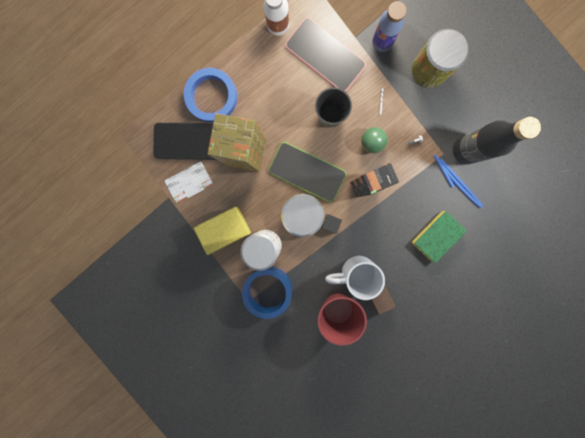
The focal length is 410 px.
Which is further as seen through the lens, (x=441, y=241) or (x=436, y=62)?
(x=441, y=241)

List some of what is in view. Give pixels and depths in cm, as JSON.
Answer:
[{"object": "sponge", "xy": [222, 230], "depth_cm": 81.1}, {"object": "phone", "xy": [307, 172], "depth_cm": 83.3}, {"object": "card", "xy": [189, 182], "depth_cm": 84.8}, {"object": "bottle", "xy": [493, 140], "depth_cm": 67.0}]

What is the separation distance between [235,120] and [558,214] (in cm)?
66.7

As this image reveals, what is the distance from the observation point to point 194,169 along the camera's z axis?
84.7 cm

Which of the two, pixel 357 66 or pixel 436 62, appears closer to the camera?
pixel 436 62

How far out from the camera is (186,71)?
1.488m

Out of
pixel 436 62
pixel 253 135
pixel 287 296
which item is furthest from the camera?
pixel 287 296

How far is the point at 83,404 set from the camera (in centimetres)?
153.5

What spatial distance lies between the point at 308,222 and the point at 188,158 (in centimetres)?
28.0

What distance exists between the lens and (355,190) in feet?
2.657

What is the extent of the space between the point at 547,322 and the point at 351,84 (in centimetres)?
62.5

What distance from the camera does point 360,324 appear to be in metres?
0.774

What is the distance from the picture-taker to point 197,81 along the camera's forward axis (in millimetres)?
827

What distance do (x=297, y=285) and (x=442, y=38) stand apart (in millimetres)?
534

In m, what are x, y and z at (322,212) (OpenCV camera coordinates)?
(0.060, -0.012, 0.809)

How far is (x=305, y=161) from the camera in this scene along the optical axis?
0.832 meters

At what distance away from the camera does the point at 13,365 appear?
5.050 feet

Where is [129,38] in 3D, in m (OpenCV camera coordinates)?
(-0.590, -0.656, 1.491)
